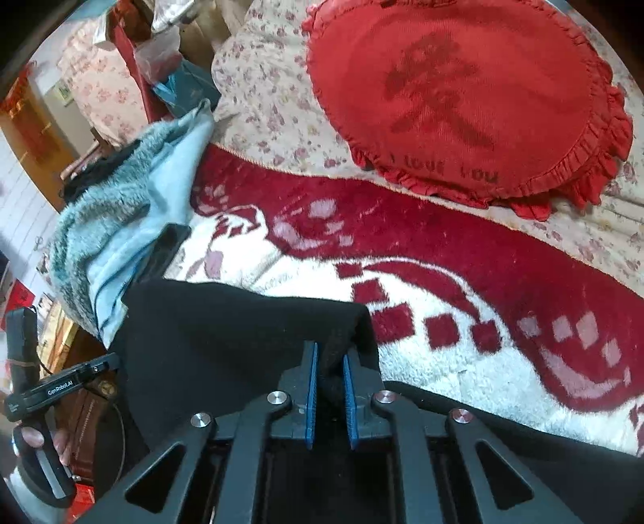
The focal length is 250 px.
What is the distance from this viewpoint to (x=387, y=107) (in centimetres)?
21.6

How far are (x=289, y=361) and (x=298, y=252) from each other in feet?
0.374

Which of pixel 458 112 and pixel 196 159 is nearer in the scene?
pixel 458 112

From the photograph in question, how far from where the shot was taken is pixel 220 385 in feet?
0.489

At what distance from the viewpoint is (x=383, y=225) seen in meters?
0.216

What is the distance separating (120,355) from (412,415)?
298mm

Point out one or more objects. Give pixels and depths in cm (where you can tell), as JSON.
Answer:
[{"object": "red heart cushion", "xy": [462, 88]}, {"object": "pants", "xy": [226, 322], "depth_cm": 16.6}]

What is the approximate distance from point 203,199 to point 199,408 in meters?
0.383

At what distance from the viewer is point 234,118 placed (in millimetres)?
493

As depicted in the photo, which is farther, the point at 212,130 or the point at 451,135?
the point at 212,130

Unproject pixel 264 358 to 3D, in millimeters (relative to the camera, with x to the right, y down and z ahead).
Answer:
(-36, 44, 144)

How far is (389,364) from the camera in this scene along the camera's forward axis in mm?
141

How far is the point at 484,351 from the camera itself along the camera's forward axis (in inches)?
4.99

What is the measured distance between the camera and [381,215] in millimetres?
225

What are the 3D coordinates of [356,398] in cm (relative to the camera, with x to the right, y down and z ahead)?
(1.2, 3.9, 8.1)

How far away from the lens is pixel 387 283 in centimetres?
17.6

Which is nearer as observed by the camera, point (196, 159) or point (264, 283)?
point (264, 283)

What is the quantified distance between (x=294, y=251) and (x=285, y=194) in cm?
12.9
